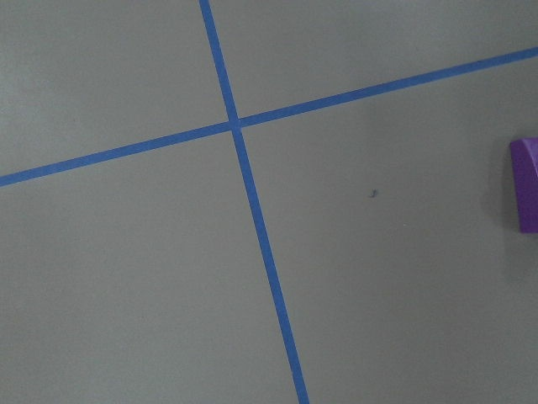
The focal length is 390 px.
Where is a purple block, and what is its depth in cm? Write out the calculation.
Location: (524, 149)
Edge pixels: (524, 139), (524, 232)
Size in pixels = 232 − 139 = 93 px
Actual size ≈ 9.4 cm
Distance from the camera = focal length × actual size / size in pixels = 390 × 9.4 / 93 = 39.4 cm
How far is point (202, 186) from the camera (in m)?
0.399
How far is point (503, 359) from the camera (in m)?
0.395
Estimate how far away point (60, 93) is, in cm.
40.3
